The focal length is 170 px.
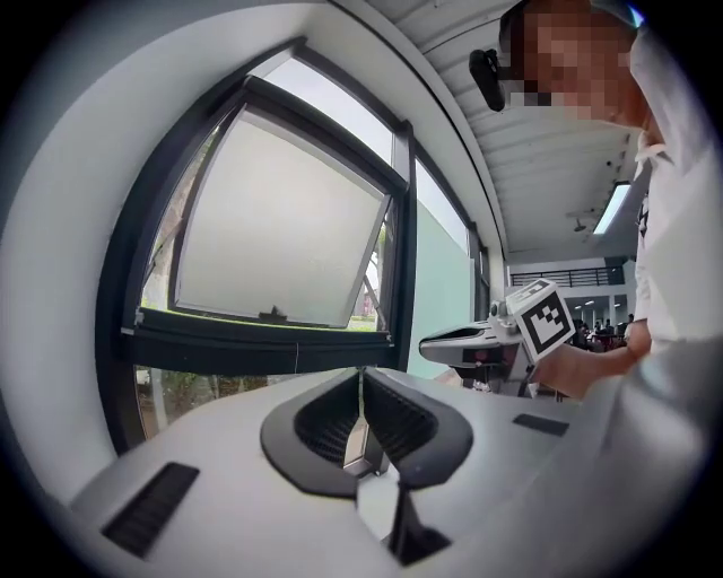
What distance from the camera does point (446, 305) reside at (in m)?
1.367

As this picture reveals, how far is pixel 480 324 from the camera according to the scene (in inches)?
8.87

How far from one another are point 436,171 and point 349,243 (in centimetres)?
128.7

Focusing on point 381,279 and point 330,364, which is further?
point 381,279

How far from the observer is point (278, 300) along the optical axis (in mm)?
696

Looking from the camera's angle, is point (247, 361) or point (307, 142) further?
point (307, 142)

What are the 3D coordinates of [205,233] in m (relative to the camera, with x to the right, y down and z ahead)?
(-0.547, -0.190, 0.466)

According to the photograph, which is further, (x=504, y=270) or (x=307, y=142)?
(x=504, y=270)

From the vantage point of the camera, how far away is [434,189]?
1.397m

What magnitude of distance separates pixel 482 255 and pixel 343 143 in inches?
119.16

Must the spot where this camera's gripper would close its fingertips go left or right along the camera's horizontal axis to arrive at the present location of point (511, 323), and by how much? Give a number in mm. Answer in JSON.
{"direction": "right", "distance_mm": 171}

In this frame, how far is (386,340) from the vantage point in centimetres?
68.6

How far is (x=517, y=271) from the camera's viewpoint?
3338mm

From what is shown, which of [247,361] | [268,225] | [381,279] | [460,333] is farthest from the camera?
[381,279]

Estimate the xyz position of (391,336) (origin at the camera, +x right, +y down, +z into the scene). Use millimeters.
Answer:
(133, 213, 699)

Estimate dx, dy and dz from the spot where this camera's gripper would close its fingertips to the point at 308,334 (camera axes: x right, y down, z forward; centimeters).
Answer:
(-15.1, 8.2, 35.0)

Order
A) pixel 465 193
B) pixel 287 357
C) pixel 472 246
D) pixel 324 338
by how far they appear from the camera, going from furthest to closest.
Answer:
pixel 472 246 → pixel 465 193 → pixel 324 338 → pixel 287 357

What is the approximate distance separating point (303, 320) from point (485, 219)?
2.542 metres

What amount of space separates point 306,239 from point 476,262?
7.143ft

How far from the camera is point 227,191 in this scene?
47.1 centimetres

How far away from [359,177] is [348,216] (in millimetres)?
207

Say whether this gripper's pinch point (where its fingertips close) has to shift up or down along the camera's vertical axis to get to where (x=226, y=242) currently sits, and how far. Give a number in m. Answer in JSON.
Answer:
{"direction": "up", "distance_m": 0.217}

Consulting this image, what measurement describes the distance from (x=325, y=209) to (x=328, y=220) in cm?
5.2

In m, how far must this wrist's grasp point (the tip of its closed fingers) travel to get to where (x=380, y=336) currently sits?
0.574

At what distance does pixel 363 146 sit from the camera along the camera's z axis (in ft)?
1.987

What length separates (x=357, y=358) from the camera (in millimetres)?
584

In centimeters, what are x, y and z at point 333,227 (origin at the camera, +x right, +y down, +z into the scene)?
(-12.2, -27.7, 76.5)
